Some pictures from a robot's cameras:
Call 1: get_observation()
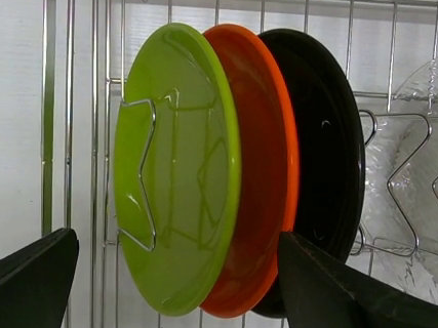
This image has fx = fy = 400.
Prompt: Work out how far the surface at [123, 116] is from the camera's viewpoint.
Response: 25.0 cm

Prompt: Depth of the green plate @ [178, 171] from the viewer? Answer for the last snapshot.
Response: 19.2 cm

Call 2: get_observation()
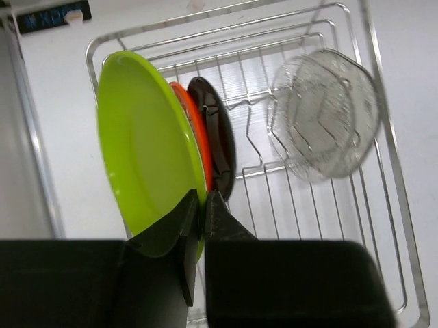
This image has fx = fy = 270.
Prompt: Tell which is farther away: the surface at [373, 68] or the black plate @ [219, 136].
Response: the surface at [373, 68]

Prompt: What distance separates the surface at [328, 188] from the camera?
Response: 40.1 cm

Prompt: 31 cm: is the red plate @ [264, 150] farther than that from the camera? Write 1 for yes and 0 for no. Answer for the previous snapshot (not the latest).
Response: 0

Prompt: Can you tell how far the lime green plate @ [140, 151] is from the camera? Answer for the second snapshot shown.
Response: 22.0 cm

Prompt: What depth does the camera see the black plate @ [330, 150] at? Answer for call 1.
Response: 17.5 cm

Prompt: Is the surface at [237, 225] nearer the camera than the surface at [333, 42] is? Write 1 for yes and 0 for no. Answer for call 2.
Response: 1

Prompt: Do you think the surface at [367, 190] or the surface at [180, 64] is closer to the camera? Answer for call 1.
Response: the surface at [180, 64]

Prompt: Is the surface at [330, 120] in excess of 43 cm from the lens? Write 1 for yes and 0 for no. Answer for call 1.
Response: 0

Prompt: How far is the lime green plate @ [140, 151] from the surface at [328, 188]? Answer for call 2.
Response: 29.7 cm

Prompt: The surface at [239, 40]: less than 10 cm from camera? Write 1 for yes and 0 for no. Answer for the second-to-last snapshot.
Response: 0

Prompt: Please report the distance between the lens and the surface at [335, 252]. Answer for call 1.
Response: 17.0 cm

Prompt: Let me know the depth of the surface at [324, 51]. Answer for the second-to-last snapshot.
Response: 18.0 cm

